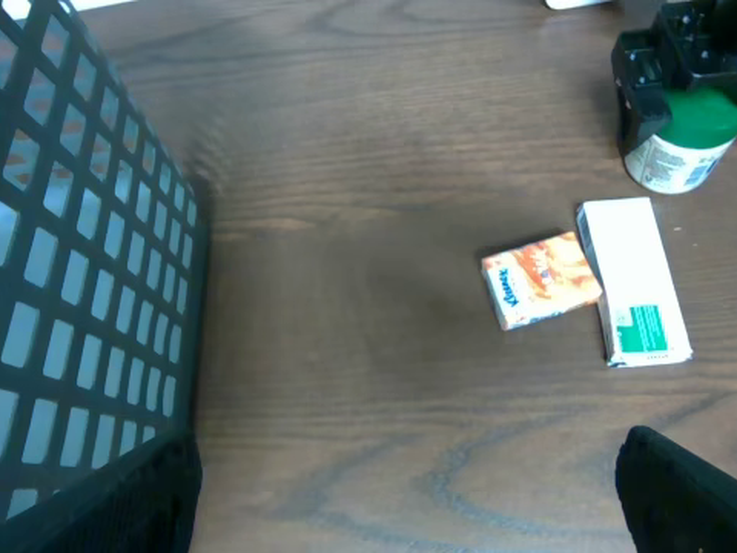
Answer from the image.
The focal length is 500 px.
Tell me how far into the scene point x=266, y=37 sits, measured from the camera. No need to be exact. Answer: 55 centimeters
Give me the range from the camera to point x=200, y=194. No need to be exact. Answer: 48 centimeters
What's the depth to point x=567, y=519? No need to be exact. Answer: 32 centimeters
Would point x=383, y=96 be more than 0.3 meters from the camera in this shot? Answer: Yes
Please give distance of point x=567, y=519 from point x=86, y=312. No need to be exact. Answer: 31 centimeters
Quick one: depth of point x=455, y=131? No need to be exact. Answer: 46 centimeters
